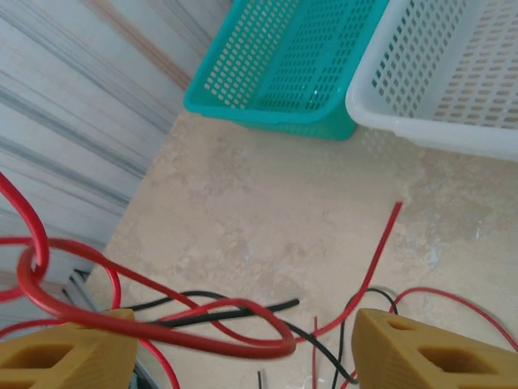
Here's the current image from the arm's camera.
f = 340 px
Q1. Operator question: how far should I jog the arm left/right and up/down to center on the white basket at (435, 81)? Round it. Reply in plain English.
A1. 8 inches right and 1 inch up should do it.

